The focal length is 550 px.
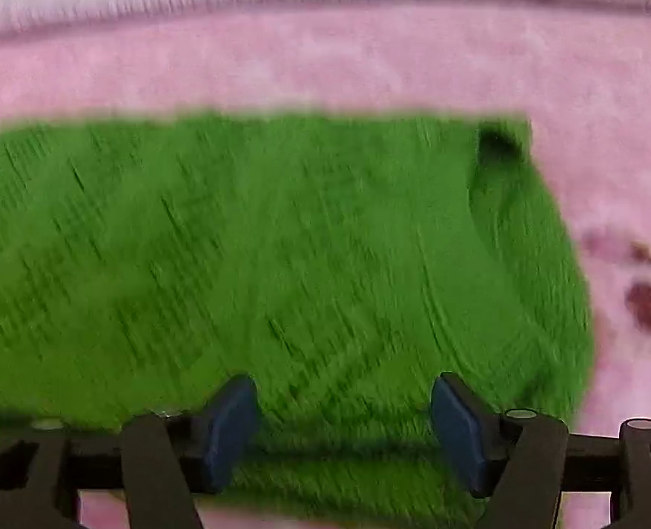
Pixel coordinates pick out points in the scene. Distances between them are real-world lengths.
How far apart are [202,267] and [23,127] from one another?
0.721ft

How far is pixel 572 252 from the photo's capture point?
22.7 centimetres

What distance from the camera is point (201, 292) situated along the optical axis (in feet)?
0.672

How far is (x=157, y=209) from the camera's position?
247mm

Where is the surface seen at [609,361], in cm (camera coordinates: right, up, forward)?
(11.1, -3.8, 19.5)

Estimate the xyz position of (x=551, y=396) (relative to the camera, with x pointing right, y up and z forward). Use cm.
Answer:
(7.1, -4.2, 16.3)

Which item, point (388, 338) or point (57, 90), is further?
point (57, 90)

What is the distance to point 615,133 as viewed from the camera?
39.7cm

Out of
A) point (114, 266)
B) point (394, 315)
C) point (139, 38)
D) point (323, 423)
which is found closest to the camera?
point (323, 423)

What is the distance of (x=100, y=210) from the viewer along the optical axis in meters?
0.252

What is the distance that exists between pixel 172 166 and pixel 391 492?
196mm

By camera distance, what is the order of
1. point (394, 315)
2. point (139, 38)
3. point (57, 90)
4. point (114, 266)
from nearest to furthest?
point (394, 315), point (114, 266), point (57, 90), point (139, 38)

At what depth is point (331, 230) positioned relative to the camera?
0.231 m

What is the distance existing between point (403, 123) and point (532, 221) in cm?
10.6

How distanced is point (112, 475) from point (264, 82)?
50.8 centimetres

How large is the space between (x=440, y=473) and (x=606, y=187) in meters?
0.243

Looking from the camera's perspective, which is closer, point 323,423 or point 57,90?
point 323,423

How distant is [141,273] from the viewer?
0.709 ft

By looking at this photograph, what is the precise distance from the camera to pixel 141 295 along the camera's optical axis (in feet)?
0.678

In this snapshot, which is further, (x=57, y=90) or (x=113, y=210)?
(x=57, y=90)

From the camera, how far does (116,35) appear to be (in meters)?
0.808

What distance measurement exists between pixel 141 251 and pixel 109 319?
0.128 ft

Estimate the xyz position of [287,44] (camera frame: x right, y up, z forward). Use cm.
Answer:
(-4.9, 27.7, 65.9)
